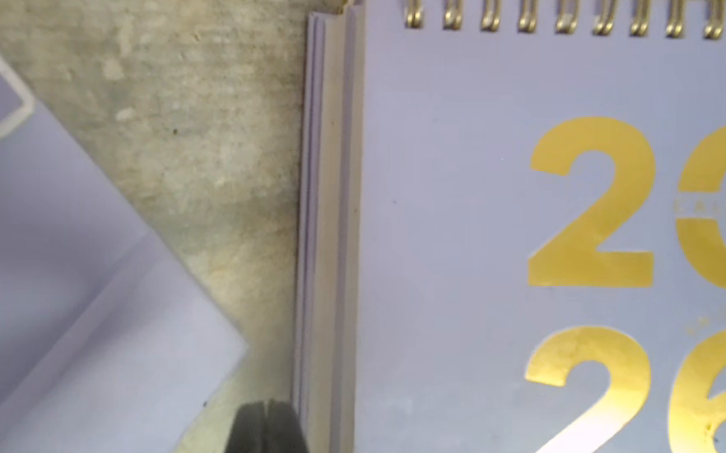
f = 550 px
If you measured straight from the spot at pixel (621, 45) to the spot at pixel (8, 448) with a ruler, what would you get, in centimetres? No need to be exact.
roughly 15 centimetres
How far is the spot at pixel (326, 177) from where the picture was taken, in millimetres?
It's roughly 131 millimetres from the lens.
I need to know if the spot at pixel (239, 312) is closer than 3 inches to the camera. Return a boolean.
false
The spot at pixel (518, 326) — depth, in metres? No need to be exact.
The depth is 0.14 metres.
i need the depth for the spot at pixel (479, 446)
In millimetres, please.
142 millimetres, roughly.
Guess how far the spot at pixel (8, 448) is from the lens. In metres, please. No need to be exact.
Around 0.10 metres.
